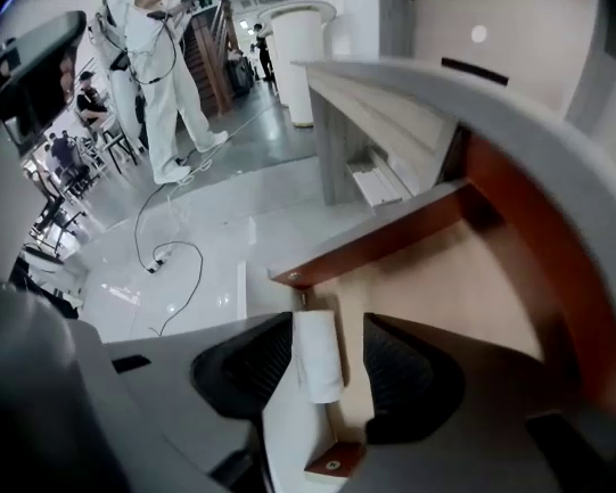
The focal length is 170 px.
**Question:** What distance separates the point at <362, 145> from the point at <436, 226>?
A. 52.1 in
B. 105.8 in
C. 25.7 in
**Answer:** C

**Question:** Next: the point at <436, 226> or the point at <462, 146>, which is closer to the camera?
A. the point at <436, 226>
B. the point at <462, 146>
**Answer:** B

**Question:** Which sits in front relative to the camera, the point at <362, 145> or the point at <230, 248>?
A. the point at <362, 145>
B. the point at <230, 248>
**Answer:** A

**Question:** Is the camera more than 52 in away from the point at <189, 246>?
A. Yes
B. No
**Answer:** B

**Question:** Could you estimate how far the point at <327, 190> is from the camera?
A. 137.6 in
B. 65.7 in
C. 31.4 in
D. 15.0 in
**Answer:** C

**Question:** distance camera the point at <305, 125>
A. 62.2 in
B. 37.9 in
C. 23.1 in
**Answer:** B

